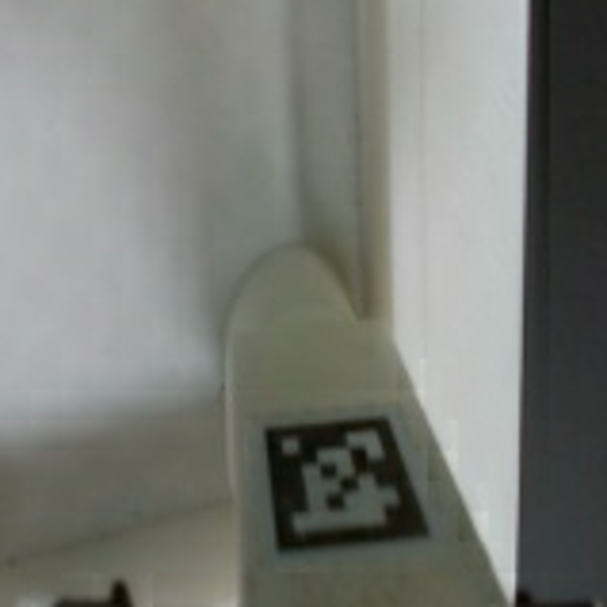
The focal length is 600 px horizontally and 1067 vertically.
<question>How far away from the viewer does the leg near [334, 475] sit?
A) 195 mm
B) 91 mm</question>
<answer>B</answer>
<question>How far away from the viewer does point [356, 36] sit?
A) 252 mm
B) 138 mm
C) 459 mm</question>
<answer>B</answer>
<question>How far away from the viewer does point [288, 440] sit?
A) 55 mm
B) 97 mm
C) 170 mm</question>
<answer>B</answer>
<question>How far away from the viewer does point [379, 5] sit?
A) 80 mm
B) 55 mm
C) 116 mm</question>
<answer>C</answer>
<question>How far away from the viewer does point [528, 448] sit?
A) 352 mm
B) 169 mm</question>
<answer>B</answer>
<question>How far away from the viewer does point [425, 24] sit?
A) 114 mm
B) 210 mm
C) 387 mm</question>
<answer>A</answer>
